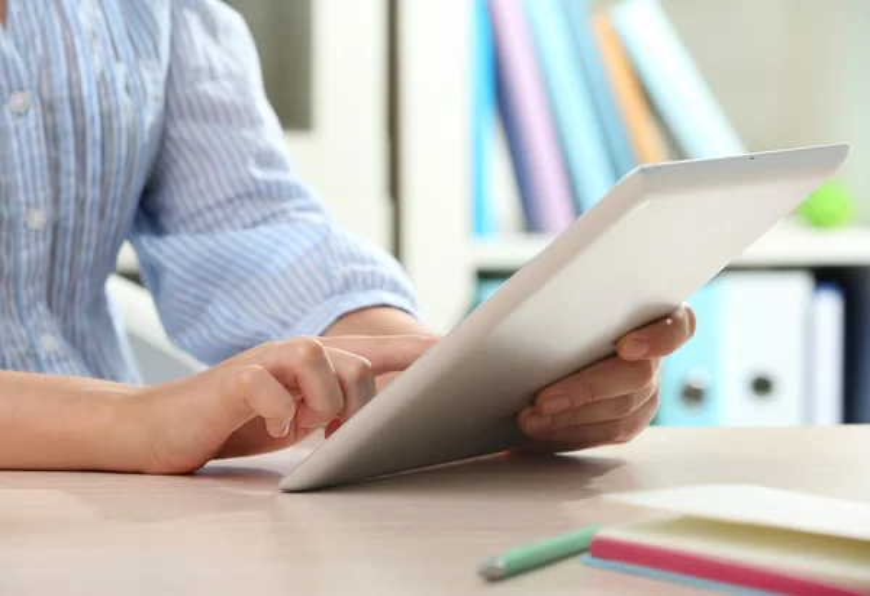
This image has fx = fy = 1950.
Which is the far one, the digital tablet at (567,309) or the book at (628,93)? The book
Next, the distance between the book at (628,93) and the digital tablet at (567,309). 1.03 m
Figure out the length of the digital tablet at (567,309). 0.26 m
